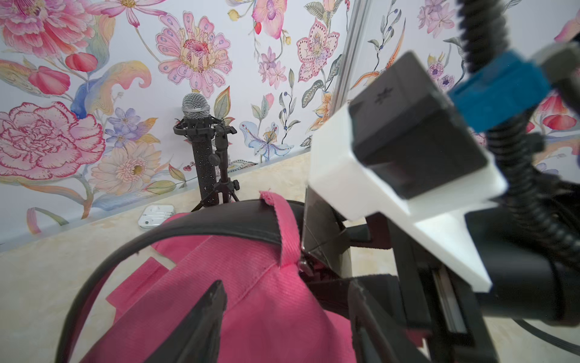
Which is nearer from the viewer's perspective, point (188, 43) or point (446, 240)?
point (446, 240)

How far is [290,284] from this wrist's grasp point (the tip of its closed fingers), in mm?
7

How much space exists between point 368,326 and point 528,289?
80 millimetres

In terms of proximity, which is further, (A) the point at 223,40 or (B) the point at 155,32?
(A) the point at 223,40

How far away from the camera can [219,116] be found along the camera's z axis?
1.690 ft

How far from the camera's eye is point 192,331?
0.067 metres

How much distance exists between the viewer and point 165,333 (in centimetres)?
11.5

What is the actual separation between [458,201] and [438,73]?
62.6cm

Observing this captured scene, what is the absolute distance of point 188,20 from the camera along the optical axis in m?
0.389

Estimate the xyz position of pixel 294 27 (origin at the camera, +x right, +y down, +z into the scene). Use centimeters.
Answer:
(1.8, -36.6, 53.2)

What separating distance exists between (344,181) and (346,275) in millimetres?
90

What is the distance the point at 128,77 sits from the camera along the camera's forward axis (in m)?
0.373

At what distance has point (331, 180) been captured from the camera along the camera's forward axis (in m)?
0.064

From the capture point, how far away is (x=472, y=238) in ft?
0.338

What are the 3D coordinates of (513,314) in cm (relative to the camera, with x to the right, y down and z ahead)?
(10.9, 6.2, 9.8)

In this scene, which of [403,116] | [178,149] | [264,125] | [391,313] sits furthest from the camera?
[264,125]

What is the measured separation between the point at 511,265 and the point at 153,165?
0.566 meters

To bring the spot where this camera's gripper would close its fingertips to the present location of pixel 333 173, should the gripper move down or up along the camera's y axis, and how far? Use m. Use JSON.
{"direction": "up", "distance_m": 0.051}

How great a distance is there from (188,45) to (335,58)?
46.1 centimetres

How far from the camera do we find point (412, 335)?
9.0cm

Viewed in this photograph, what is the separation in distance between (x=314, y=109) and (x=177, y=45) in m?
0.457

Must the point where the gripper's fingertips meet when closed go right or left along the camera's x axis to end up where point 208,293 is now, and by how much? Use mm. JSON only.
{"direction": "left", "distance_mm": 32}

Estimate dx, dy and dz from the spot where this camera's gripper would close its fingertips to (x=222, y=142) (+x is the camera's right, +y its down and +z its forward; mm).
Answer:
(-115, -109, 267)

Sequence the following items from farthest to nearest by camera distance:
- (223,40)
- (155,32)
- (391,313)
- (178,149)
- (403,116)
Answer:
(178,149)
(223,40)
(155,32)
(391,313)
(403,116)

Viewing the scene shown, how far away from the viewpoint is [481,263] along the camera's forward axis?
0.314ft

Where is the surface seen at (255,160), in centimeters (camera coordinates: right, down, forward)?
(-10.4, -5.0, 66.4)
